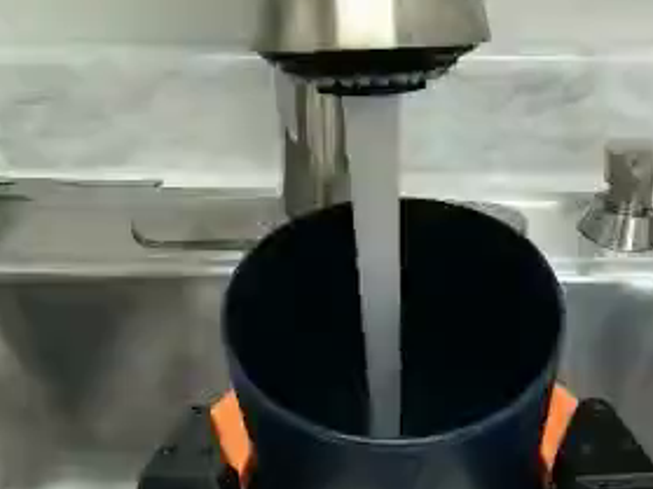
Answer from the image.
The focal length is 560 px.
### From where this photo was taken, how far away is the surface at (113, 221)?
Approximately 16.1 in.

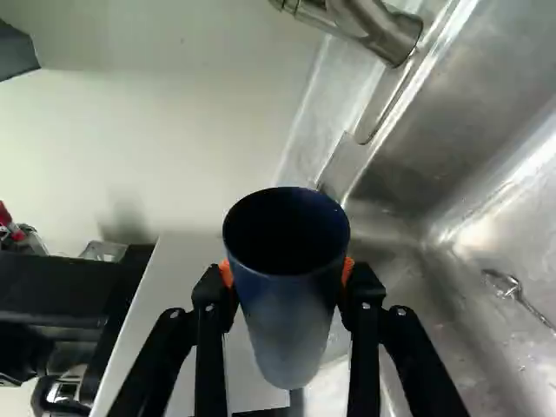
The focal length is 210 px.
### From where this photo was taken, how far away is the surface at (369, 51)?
Approximately 10.1 in.

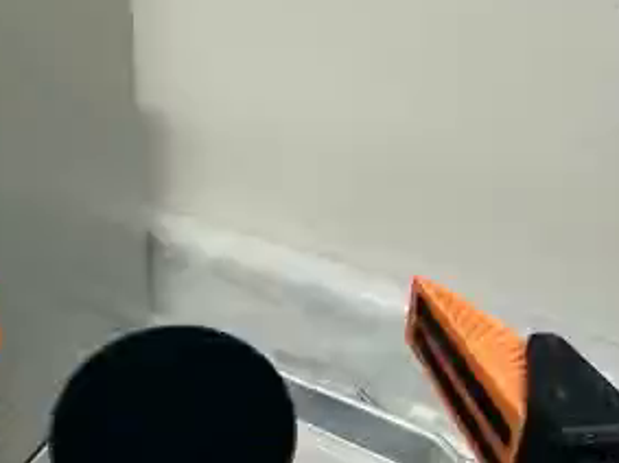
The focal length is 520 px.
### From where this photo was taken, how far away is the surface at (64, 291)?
Approximately 11.4 in.

